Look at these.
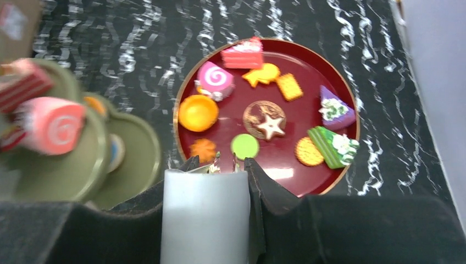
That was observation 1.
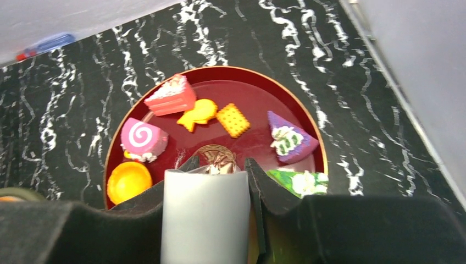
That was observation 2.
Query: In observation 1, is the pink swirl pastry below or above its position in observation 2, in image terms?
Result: Above
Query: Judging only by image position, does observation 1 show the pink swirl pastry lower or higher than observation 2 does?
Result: Higher
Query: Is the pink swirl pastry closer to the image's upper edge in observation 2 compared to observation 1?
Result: No
